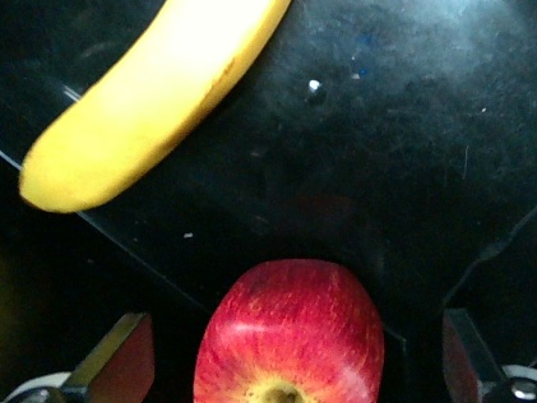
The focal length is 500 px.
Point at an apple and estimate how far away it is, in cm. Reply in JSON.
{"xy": [292, 346], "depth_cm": 15.5}
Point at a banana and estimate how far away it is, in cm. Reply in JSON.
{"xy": [223, 8], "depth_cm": 15.4}
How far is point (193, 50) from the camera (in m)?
0.158
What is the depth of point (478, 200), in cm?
20.2
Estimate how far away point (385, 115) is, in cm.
19.6
